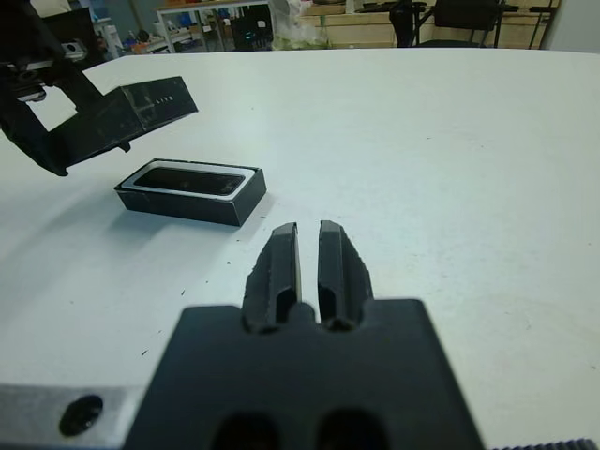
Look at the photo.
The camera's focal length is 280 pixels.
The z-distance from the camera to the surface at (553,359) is 5 inches.
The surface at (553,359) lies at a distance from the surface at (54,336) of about 10 inches.
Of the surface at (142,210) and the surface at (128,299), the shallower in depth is the surface at (128,299).
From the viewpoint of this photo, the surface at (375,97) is 15 inches away.
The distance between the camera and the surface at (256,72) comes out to 20 inches.
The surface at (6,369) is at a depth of 5 inches.
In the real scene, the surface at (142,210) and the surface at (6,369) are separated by 5 inches, point to point.
